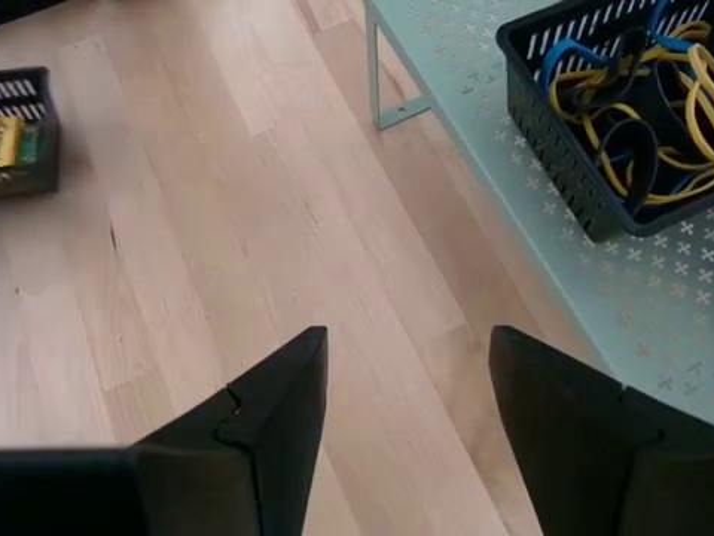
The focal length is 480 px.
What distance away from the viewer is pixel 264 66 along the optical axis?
467 mm

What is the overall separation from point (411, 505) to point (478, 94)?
0.275m

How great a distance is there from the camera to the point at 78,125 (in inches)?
18.06

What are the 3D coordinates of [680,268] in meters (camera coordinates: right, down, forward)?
(0.153, 0.000, 0.223)

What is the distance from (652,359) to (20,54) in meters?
0.605

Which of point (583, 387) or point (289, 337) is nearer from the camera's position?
point (583, 387)

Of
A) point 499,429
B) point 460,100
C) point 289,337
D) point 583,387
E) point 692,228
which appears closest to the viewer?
point 583,387

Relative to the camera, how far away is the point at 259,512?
0.062 metres

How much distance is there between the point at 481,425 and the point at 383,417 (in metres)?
0.072

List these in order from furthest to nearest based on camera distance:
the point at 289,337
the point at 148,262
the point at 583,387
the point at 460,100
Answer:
the point at 148,262
the point at 289,337
the point at 460,100
the point at 583,387

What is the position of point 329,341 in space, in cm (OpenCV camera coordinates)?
(-2.1, 5.8, 38.0)

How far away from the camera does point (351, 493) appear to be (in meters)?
0.345

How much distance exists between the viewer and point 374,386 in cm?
36.7

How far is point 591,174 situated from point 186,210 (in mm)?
334

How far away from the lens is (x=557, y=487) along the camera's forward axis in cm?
7.7

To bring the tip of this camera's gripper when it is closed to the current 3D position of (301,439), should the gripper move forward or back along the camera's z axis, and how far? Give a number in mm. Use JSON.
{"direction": "back", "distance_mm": 29}

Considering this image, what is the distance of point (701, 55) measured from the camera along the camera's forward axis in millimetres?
228

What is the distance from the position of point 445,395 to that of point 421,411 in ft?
0.071

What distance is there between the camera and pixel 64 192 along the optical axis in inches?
17.20

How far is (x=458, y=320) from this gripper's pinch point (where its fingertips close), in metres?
0.278

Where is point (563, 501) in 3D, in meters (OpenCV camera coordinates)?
(0.033, 0.037, 0.075)

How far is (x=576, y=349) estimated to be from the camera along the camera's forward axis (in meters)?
0.365

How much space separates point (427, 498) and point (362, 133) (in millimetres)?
304

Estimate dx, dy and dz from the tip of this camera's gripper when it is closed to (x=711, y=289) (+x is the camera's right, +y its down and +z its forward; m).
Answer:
(0.152, -0.008, 0.110)

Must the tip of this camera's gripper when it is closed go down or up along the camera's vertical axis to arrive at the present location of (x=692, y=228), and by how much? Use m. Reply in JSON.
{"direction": "up", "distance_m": 0.037}

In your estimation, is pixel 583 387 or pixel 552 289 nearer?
pixel 583 387

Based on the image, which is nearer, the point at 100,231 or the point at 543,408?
the point at 543,408
